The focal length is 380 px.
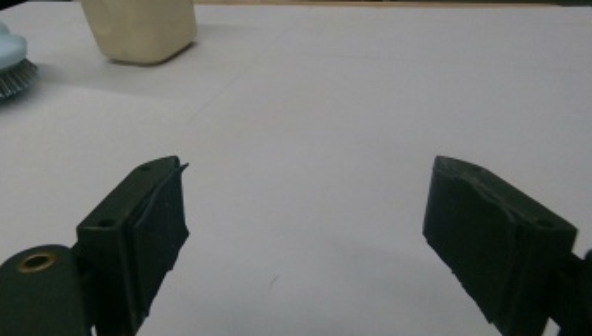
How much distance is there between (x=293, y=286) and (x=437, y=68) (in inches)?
8.88

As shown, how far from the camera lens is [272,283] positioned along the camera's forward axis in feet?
0.505

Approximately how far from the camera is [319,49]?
0.350 m

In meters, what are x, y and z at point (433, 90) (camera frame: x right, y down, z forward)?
(0.097, -0.055, 0.274)

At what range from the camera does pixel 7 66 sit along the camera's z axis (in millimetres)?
281

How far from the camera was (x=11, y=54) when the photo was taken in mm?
282

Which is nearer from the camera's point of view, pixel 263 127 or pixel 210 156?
pixel 210 156

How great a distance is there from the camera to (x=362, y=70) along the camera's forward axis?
0.308m

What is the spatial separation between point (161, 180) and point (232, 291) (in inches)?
3.32

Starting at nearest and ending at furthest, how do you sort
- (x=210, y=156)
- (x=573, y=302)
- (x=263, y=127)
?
1. (x=573, y=302)
2. (x=210, y=156)
3. (x=263, y=127)

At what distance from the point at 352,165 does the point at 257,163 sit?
0.054m

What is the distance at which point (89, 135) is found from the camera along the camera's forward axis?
25.4 centimetres

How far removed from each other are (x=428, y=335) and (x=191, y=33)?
0.336 metres

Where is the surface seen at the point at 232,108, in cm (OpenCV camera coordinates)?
(-4.6, -4.3, 27.2)

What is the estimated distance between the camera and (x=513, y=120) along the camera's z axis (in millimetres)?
238

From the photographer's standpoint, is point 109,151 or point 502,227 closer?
point 502,227

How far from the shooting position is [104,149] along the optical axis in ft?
0.786

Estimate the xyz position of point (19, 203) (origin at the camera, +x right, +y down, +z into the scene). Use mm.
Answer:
(-155, 20, 201)

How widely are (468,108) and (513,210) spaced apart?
19.6 cm

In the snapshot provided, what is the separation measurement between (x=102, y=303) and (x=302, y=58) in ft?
0.978

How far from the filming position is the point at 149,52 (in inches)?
13.11

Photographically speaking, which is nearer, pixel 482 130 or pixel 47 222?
pixel 47 222

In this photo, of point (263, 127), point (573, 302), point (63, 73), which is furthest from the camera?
point (63, 73)
